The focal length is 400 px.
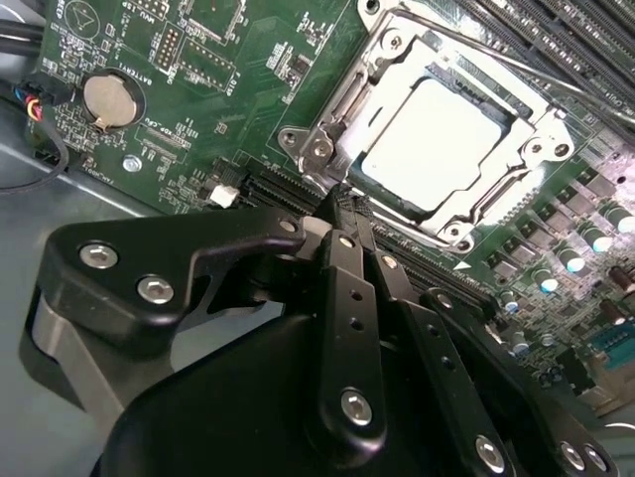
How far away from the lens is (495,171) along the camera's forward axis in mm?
157

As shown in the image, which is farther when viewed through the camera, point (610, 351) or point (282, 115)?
point (610, 351)

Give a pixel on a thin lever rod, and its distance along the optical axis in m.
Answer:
[486,51], 0.137 m

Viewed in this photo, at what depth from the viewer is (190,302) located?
0.072m

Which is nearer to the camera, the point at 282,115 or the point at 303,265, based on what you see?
the point at 303,265

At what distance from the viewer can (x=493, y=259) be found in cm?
18.5

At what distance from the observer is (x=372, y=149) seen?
0.153 metres

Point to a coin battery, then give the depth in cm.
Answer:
(105, 102), 14.9 cm

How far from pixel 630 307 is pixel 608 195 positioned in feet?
0.225

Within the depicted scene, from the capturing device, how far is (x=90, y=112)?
0.499 ft

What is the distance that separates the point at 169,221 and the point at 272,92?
8.3 cm

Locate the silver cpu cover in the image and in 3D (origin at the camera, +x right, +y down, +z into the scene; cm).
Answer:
[531,123], at (8.1, -4.2, 14.7)

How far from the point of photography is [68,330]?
6.8cm

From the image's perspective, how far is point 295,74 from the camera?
0.146 metres

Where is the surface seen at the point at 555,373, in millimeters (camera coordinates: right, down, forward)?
(139, 79, 226)

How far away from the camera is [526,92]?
0.473ft

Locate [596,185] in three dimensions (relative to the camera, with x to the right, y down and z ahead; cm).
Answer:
(11.3, -2.1, 15.7)

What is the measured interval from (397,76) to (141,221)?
10.1 cm

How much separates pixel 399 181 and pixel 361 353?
0.099 meters

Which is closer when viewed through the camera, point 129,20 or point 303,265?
point 303,265
